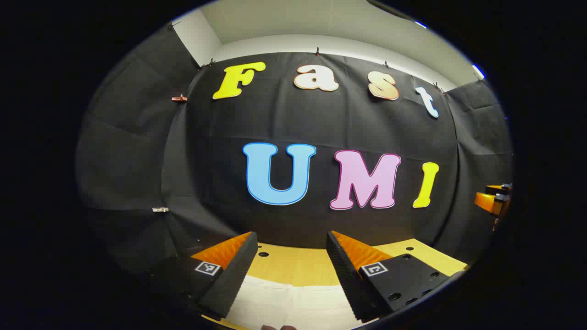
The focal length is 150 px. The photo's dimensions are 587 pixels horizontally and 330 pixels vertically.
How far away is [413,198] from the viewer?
0.58 meters

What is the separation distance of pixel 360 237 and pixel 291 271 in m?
0.39

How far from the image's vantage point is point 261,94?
0.62 metres

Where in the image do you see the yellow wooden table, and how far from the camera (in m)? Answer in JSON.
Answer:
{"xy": [298, 263], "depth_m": 0.573}

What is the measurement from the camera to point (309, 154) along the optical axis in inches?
23.79

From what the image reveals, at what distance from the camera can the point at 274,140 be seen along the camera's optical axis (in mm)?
615

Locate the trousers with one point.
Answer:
[293,305]

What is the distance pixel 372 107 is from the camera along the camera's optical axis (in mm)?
600

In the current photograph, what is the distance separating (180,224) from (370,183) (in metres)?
1.04

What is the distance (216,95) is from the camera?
643 millimetres

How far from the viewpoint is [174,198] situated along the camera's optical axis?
2.046ft

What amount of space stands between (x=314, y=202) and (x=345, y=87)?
2.149ft

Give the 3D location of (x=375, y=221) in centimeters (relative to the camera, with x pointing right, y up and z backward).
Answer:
(40.6, -30.0, -59.5)

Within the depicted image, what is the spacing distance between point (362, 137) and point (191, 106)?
3.252 ft

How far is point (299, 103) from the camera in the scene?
610mm

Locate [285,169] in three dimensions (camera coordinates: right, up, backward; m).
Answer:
(-0.033, -0.010, -0.618)
